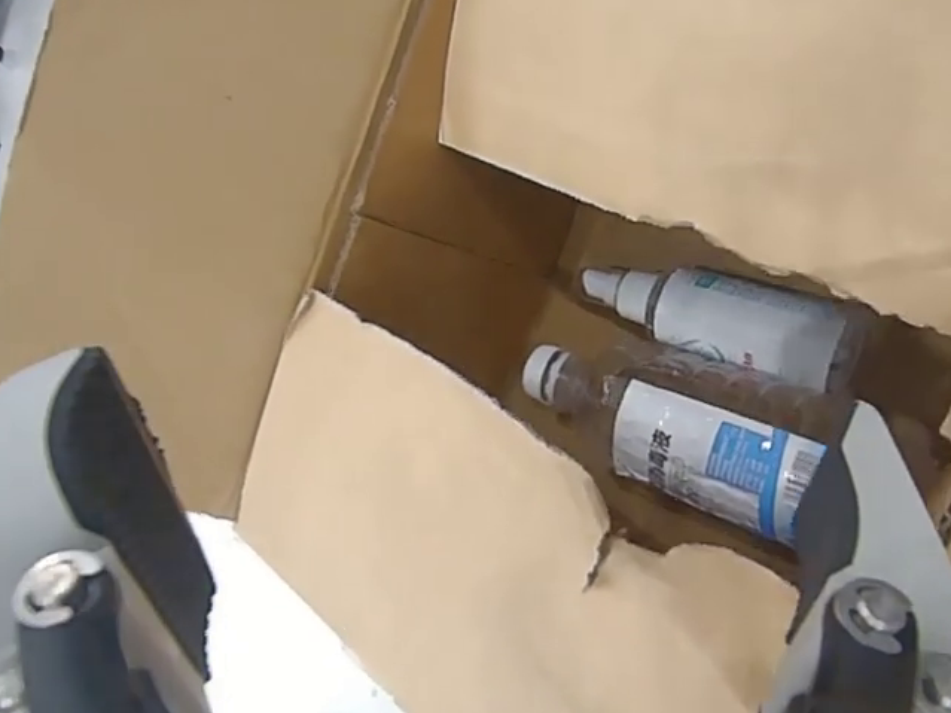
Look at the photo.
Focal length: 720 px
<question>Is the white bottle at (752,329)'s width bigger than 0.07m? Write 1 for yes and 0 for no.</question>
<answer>0</answer>
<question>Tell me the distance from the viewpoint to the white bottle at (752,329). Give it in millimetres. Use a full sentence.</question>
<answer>The distance between the lens and the white bottle at (752,329) is 313mm.</answer>
